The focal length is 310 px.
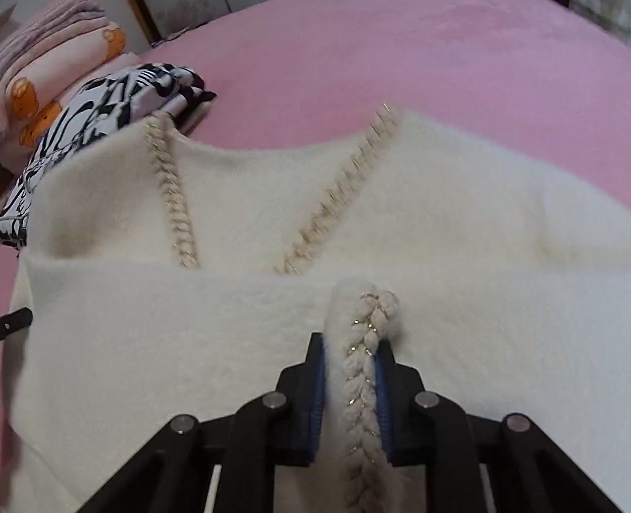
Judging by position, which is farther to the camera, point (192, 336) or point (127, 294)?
point (127, 294)

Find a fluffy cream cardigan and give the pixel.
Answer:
(446, 229)

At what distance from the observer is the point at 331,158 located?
18.4cm

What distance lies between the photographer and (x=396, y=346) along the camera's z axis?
11.9 cm

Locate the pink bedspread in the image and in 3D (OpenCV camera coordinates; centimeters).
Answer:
[446,60], at (13.2, -20.8, 24.8)

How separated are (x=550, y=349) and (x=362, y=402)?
8.2 centimetres

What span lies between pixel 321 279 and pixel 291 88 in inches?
9.44

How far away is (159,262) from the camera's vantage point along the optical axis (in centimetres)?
18.3

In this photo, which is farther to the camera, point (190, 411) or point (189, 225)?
point (189, 225)

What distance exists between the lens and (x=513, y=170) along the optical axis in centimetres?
14.3

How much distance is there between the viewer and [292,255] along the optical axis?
6.28 inches

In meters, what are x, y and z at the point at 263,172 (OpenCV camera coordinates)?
(-0.036, -0.056, 0.196)

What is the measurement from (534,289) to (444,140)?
102 millimetres

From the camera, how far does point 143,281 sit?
0.17m

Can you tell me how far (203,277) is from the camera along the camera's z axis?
0.527ft

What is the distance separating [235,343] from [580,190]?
0.21 metres

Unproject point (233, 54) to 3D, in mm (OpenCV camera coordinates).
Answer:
(-167, -380, 470)

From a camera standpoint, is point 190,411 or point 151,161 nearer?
point 190,411

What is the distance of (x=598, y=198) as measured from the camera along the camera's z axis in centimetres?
11.7
